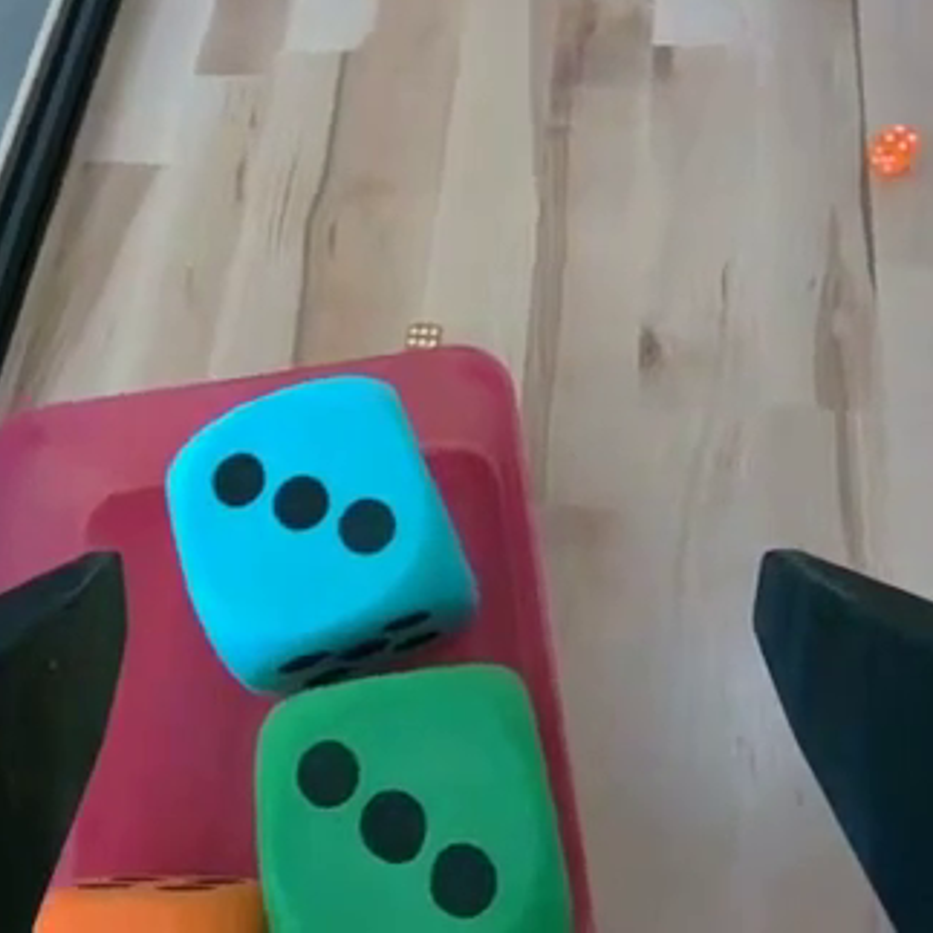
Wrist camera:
Direction to move the gripper sideways, away from the teal die at (316, 527): right.
Gripper direction (vertical, image) to get closer to the green die at (405, 798): down.
The teal die at (316, 527) reaches the green die at (405, 798) after moving, by the camera's directions, 2.5 centimeters to the right, 6.7 centimeters down and 3.2 centimeters back.
